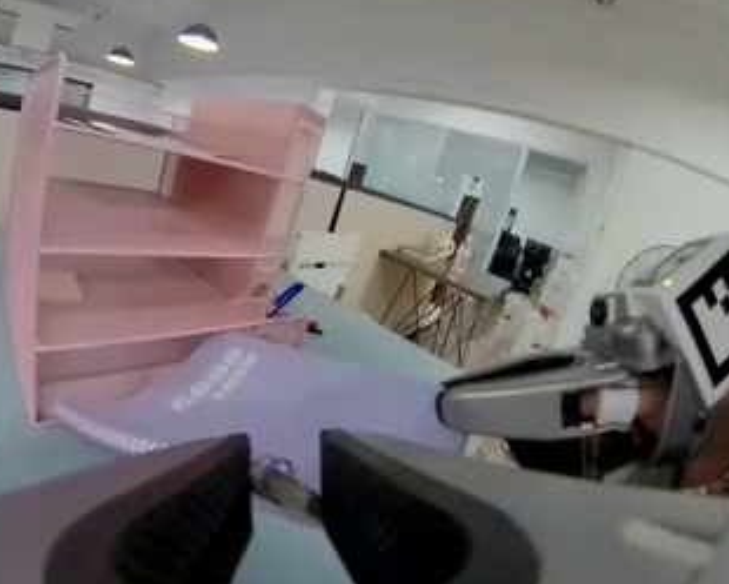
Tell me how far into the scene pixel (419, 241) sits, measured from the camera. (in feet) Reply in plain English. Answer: The distance between the lens and pixel (419, 241) is 7.9 ft.
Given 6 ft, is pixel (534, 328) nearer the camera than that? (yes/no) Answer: no
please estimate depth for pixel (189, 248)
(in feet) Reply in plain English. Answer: The range from the camera to pixel (189, 248) is 0.9 ft.
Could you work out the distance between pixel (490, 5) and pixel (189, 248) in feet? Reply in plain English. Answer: The Euclidean distance from pixel (490, 5) to pixel (189, 248) measures 14.0 ft.
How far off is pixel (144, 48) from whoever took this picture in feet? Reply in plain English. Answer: Judging by eye, pixel (144, 48) is 14.5 ft from the camera.
